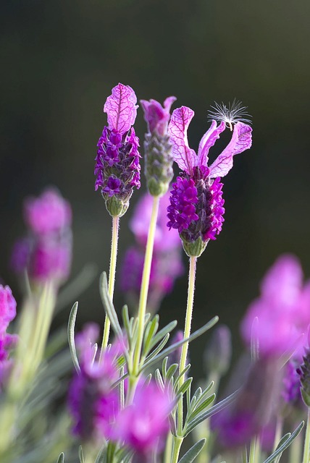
1. i need the depth for the lavender flower spike @ (200, 180)
Use inches.
15.1 inches
2. Give the depth of the slender flower stalk @ (145, 287) relative to the camera. Use inches.
13.1 inches
3. I'd like the distance from the camera to the hairy stem @ (111, 278). Use inches.
14.6 inches
4. Let me know the depth of the white feathery seed. Use inches.
16.9 inches
5. Range to the green plant stalk @ (183, 356) (inches)?
14.2 inches
6. How far into the scene is the spot at (271, 367), counting from the camera (inches)?
11.1 inches
